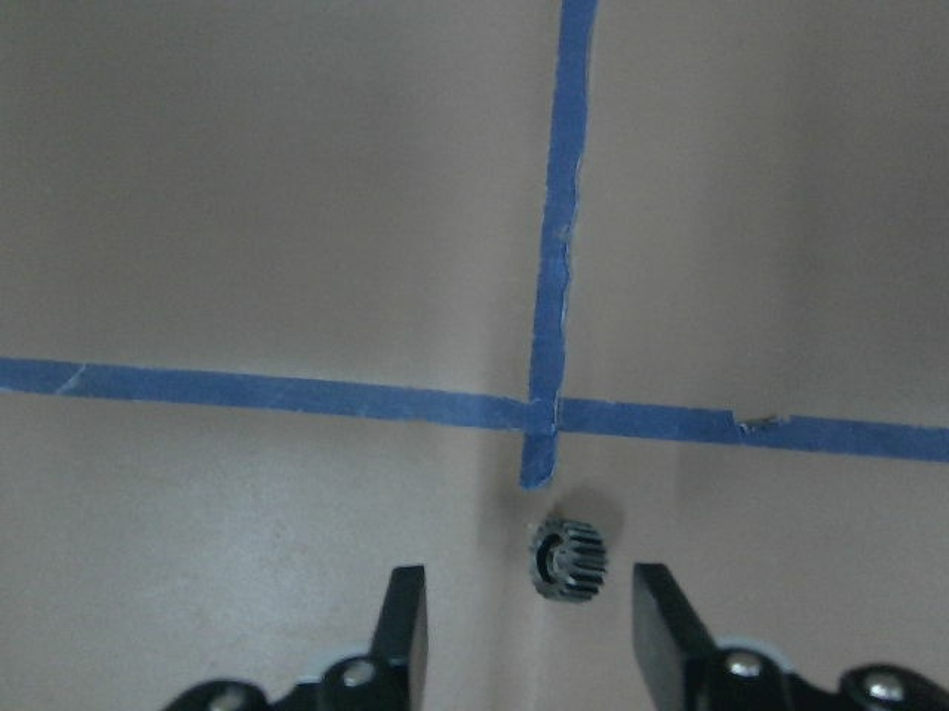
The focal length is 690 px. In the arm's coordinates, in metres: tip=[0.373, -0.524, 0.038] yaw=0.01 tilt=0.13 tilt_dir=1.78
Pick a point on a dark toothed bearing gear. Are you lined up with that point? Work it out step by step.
Dark toothed bearing gear: at (568, 551)
Where the gripper would land: (522, 552)
Offset right in the image ≈ 0.013 m
Offset up in the image ≈ 0.002 m
Image right, in the arm's axes = (cos(yaw), sin(yaw)) = (cos(0.01), sin(0.01)) = (1.000, 0.010)
Image up, in the arm's axes = (-sin(yaw), cos(yaw)) = (-0.010, 1.000)
Move = offset right × image right + offset up × image up = 0.013 × (1.000, 0.010) + 0.002 × (-0.010, 1.000) = (0.013, 0.002) m
Goal = tip + move = (0.373, -0.524) + (0.013, 0.002) = (0.386, -0.522) m
Length of the move = √(0.013² + 0.002²) = 0.013 m
Lined up (within 0.02 m)? 0.013 < 0.02, so yes
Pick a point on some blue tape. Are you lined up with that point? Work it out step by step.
Blue tape: at (568, 117)
Where the gripper would land: (522, 552)
Offset right in the image ≈ 0.015 m
Offset up in the image ≈ 0.126 m
Image right, in the arm's axes = (cos(yaw), sin(yaw)) = (cos(0.01), sin(0.01)) = (1.000, 0.010)
Image up, in the arm's axes = (-sin(yaw), cos(yaw)) = (-0.010, 1.000)
Move = offset right × image right + offset up × image up = 0.015 × (1.000, 0.010) + 0.126 × (-0.010, 1.000) = (0.014, 0.126) m
Goal = tip + move = (0.373, -0.524) + (0.014, 0.126) = (0.387, -0.398) m
Length of the move = √(0.014² + 0.126²) = 0.127 m
Lined up (within 0.02 m)? 0.127 ≥ 0.02, so no
